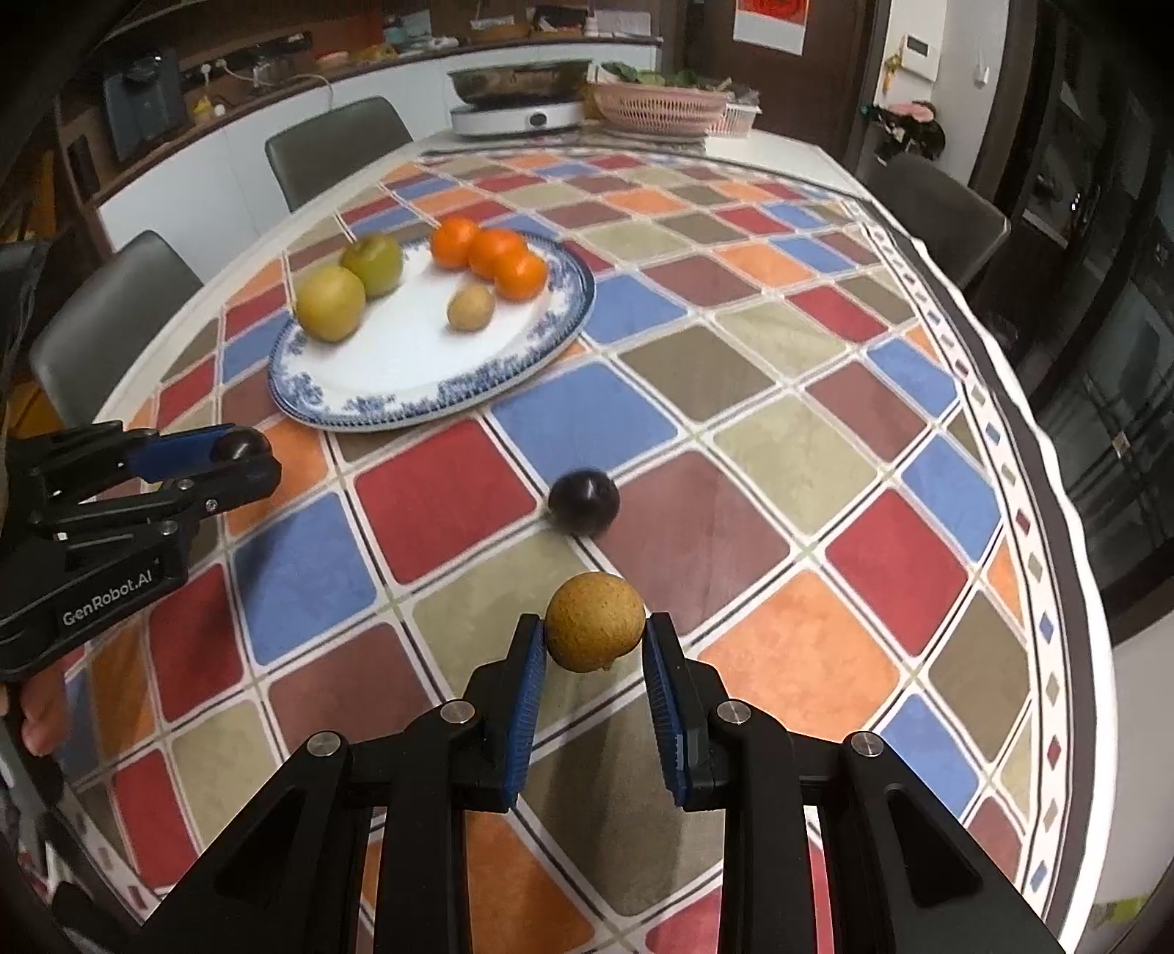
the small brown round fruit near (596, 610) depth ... 0.109 m
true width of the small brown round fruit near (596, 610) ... 0.026 m
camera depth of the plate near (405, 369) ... 0.231 m
